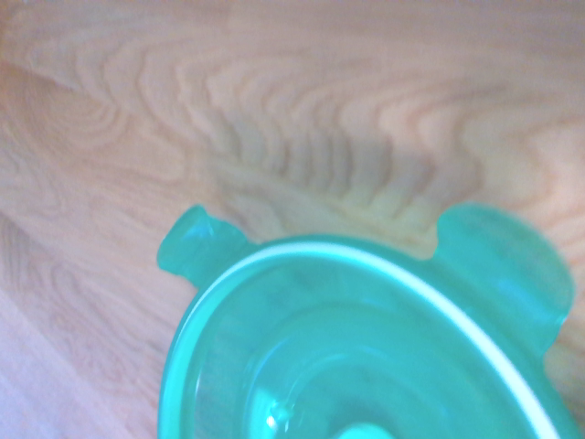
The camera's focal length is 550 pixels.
Input: How much farther away does the spot at [45, 420] sit than the spot at [518, 237]?
Output: 7.3 inches
Input: Compare the depth of the spot at [547, 18] and the spot at [91, 397]. Which is farther?
Output: the spot at [91, 397]
Input: Please compare the spot at [482, 283] and the spot at [225, 38] and say which is nearer to the camera.
Output: the spot at [482, 283]
Input: depth from camera for the spot at [527, 206]
Output: 6.2 inches
